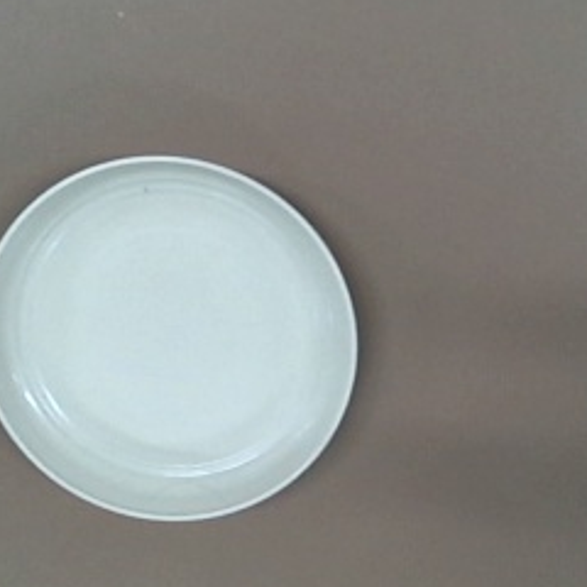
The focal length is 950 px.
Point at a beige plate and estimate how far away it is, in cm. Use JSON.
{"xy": [167, 338], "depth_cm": 51.5}
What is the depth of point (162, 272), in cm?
50.4
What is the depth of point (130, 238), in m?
0.499
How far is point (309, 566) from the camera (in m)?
0.554
